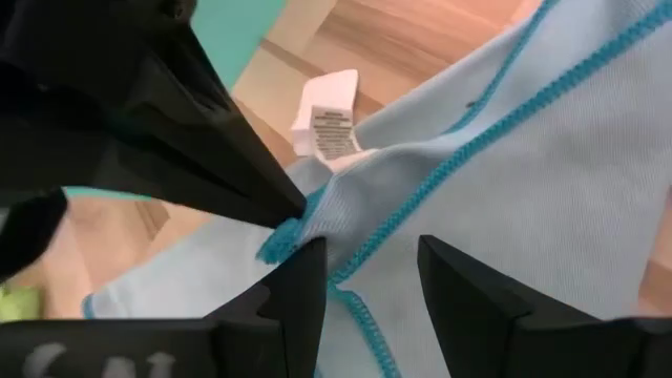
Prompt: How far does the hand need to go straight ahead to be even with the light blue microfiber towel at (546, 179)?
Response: 2.0 centimeters along the approach axis.

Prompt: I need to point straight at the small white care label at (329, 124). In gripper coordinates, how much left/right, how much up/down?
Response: The gripper should go 1.5 centimeters left and 3.0 centimeters up.

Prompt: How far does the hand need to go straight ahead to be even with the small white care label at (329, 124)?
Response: 7.0 centimeters along the approach axis.

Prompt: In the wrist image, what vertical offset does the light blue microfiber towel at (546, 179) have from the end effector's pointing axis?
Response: Jog 1.8 centimeters up.

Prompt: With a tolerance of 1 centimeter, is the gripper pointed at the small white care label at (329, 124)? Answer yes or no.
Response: no

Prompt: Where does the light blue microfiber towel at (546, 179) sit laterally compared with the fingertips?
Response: From here, 6.5 centimeters right.

